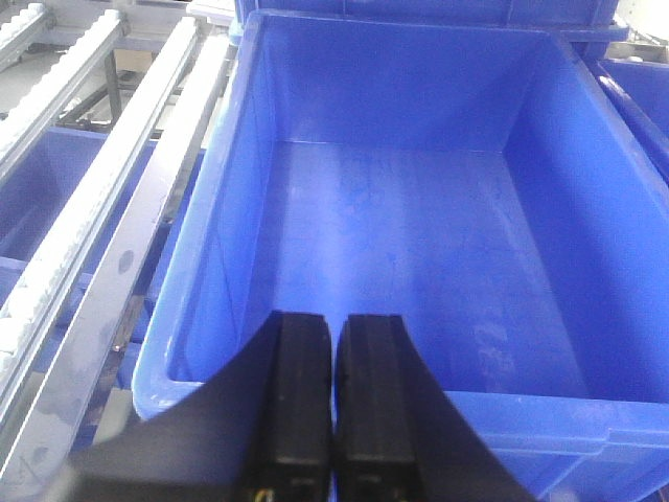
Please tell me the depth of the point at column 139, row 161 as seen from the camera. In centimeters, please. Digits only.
73.1
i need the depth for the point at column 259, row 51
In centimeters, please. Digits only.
54.5
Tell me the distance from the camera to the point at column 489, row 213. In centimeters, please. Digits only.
59.9
